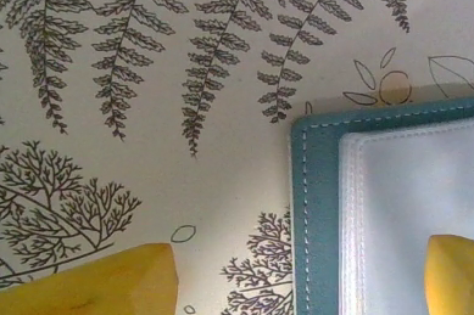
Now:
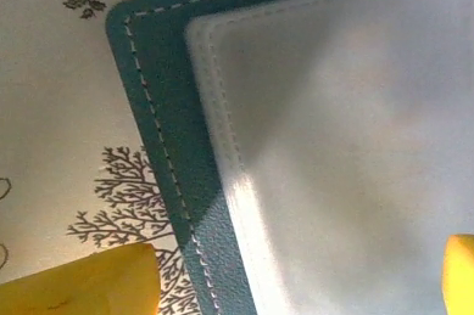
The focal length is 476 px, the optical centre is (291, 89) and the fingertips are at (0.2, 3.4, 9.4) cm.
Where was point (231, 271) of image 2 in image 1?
out of view
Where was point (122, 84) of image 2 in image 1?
[291, 170]
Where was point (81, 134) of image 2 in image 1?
[249, 201]
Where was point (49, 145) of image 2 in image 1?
[227, 206]
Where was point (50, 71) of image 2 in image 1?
[243, 154]
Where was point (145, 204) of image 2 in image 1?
[276, 258]
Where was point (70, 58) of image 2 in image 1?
[256, 148]
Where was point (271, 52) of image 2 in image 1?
[391, 162]
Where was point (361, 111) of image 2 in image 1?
[437, 208]
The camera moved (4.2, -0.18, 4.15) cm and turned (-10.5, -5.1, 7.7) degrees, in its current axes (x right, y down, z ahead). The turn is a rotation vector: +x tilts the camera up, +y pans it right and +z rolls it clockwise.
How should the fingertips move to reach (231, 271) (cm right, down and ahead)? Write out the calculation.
In image 1: out of view, so can't triangulate
Depth ≈ 10.2 cm
Right of the camera = (x - centre x) * depth / focal length = (231 - 291) * 10.2 / 476 = -1.3 cm
Down from the camera = (y - centre y) * depth / focal length = (271 - 89) * 10.2 / 476 = 3.9 cm
From the fingertips = (right, down, depth) - fingertips = (-1.3, 3.9, 10.2) - (0.2, 3.4, 9.4) = (-1.5, 0.5, 0.8) cm
Would closing now pinch that exact spot? maybe
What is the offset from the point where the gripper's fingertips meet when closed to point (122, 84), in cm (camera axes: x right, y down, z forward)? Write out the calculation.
In image 1: (291, 170)
Lens distortion: small
Corrected for the turn = (291, 170) rotated by (10.5, 5.1, -7.7) degrees = (338, 79)
Parallax in x = 338 - 122 = 216 px
Pixels from centre = 338 - 291 = 47 px
Depth = (focal length * move right - pixels from centre * move ahead) / parallax = (476 * 4.2 - 47 * 4.15) / 216 = (1999.2 - 195.05) / 216 = 1804.15 / 216 = 8.4 cm
Right of the camera = (x - centre x) * depth / focal length = (122 - 291) * 8.4 / 476 = -3.0 cm
Down from the camera = (y - centre y) * depth / focal length = (84 - 89) * 8.4 / 476 = -0.1 cm
From the fingertips = (right, down, depth) - fingertips = (-3.0, -0.1, 8.4) - (0.2, 3.4, 9.4) = (-3.2, -3.5, -1.0) cm
Would closing now pinch that exact spot? no
